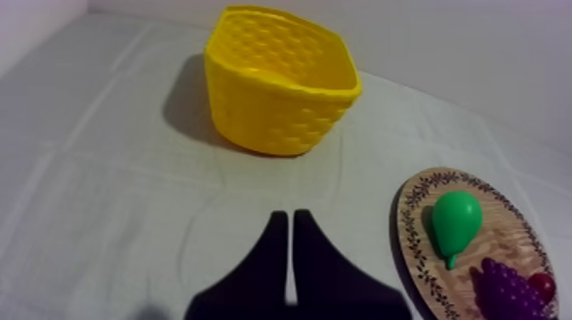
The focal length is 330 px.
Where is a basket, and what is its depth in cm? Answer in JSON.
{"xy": [290, 62], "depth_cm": 54.5}
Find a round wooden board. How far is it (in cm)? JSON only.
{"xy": [505, 241], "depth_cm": 42.4}
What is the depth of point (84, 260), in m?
0.25
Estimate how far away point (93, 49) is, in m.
0.51
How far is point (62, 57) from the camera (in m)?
0.47
